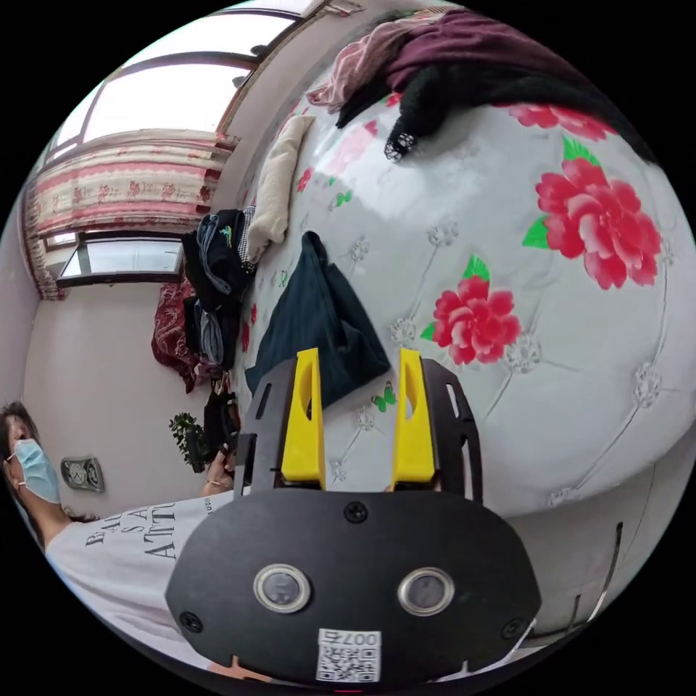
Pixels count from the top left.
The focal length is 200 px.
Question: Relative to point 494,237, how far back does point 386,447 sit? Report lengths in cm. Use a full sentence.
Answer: In this image, point 386,447 is behind point 494,237 by roughly 10.4 centimeters.

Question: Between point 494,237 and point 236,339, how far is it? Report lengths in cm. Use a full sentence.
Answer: The 3D distance between point 236,339 and point 494,237 comes to 121.6 centimeters.

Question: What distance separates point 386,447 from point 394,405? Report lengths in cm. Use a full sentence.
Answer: As the crow flies, point 386,447 to point 394,405 is 6.1 centimeters.

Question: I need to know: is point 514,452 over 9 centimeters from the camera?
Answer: yes

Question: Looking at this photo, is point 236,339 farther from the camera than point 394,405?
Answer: yes

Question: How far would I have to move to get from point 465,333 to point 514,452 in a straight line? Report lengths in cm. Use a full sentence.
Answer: The real-world distance between point 465,333 and point 514,452 is approximately 12.6 centimeters.

